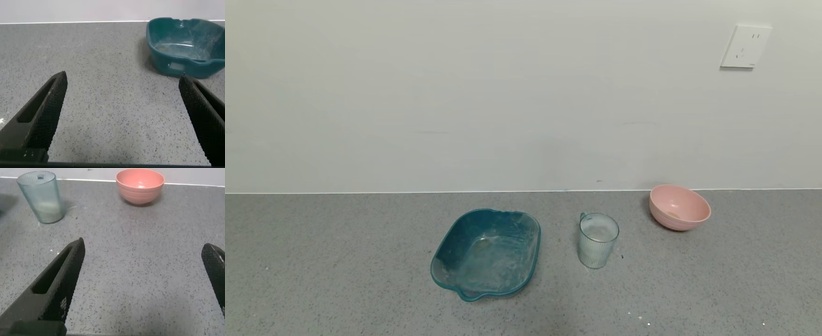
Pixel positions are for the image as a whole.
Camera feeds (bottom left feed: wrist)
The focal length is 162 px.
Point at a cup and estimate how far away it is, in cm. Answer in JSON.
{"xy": [40, 196], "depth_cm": 36.8}
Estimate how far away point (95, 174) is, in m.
0.598
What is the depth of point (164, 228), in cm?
42.5
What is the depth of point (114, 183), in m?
0.604
